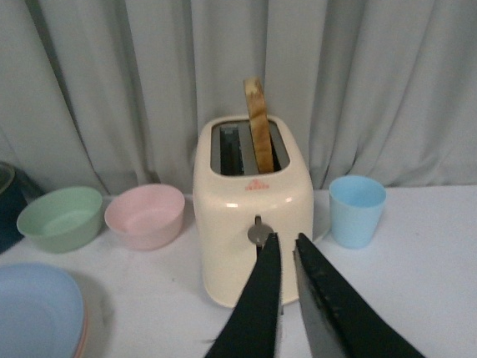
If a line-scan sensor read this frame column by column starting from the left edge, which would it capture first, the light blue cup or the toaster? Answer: The toaster.
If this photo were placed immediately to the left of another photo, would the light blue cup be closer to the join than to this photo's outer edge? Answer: Yes.
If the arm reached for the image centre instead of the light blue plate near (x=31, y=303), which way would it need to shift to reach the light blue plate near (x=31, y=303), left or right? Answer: Left.
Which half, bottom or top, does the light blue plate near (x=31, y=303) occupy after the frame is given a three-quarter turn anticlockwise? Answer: Top.
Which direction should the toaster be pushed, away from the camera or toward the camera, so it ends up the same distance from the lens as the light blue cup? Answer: Away from the camera.
